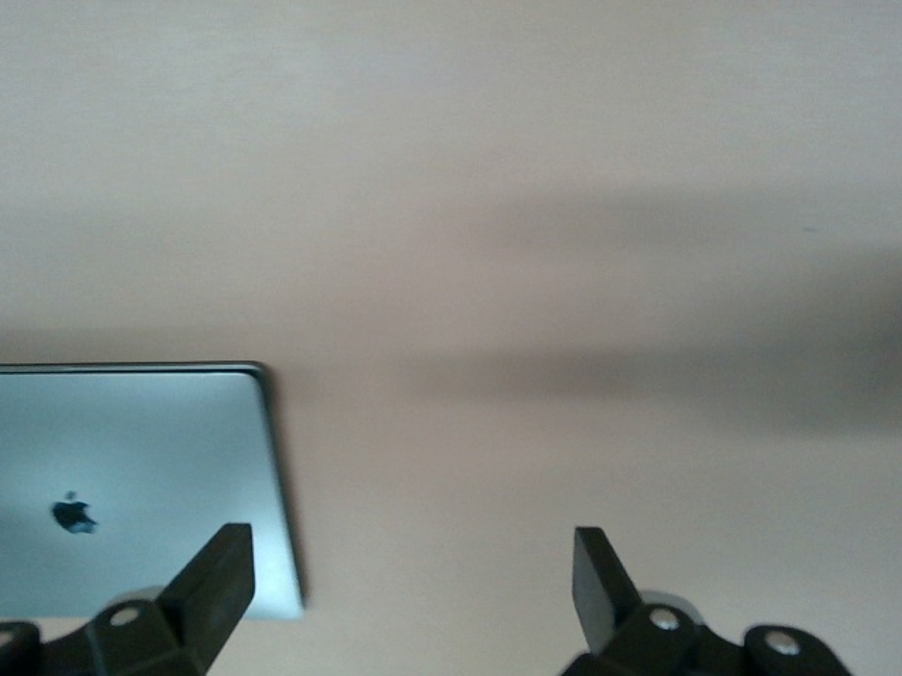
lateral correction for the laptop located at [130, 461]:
left
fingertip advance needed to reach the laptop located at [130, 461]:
200 mm
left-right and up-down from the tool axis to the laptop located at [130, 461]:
left by 207 mm and down by 45 mm
